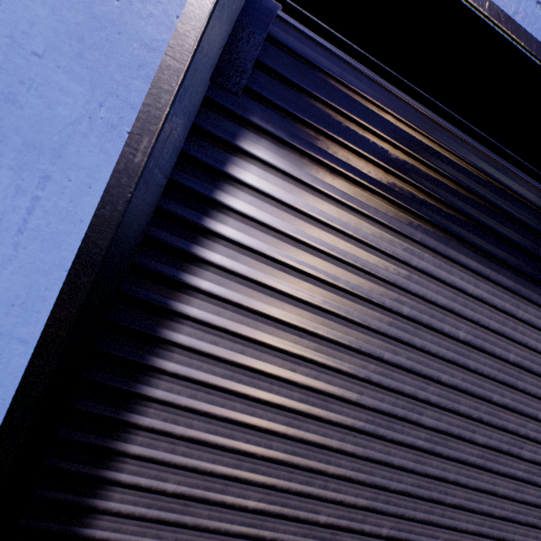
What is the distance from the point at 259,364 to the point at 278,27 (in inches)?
64.0

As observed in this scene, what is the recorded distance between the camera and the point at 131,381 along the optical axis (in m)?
1.22

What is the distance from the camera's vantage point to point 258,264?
1.32 m

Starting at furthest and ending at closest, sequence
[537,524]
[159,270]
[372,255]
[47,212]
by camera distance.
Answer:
[537,524]
[372,255]
[159,270]
[47,212]

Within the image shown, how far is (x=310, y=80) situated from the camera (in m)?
1.32

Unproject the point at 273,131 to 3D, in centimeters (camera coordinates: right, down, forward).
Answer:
(1, -67, 129)

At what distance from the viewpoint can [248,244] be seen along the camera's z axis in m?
1.30

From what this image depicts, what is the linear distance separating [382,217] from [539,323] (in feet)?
4.33

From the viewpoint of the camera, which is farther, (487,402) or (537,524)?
(537,524)

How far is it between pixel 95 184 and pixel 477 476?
2.57m

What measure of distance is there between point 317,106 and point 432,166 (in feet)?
2.37

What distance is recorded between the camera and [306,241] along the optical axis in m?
1.36

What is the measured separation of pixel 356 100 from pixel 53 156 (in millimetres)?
1332

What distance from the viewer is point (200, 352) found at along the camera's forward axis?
1282 mm

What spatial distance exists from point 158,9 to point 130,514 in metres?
2.02

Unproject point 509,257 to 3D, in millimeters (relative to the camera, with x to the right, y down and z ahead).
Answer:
(1457, -80, 1650)

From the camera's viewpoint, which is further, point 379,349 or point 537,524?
point 537,524

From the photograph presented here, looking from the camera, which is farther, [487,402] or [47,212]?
[487,402]

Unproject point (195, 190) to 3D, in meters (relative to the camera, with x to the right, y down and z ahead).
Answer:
(-0.34, -0.36, 1.23)

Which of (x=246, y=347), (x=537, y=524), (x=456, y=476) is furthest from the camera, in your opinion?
(x=537, y=524)

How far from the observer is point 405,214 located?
1.48 metres

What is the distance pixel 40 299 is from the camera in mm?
837

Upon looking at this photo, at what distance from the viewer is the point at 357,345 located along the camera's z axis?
1461mm
